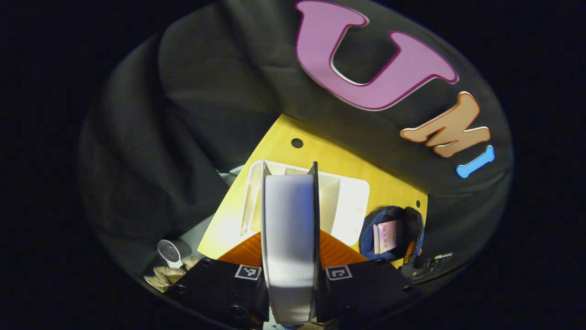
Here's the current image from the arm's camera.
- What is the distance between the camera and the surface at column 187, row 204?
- 23.6 inches.
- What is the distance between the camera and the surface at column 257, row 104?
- 21.2 inches.
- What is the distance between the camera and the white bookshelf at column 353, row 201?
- 15.4 inches.
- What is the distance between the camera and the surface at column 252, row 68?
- 13.2 inches.
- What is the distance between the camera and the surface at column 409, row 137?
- 13.5 inches.
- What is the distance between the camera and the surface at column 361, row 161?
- 26.5 inches.
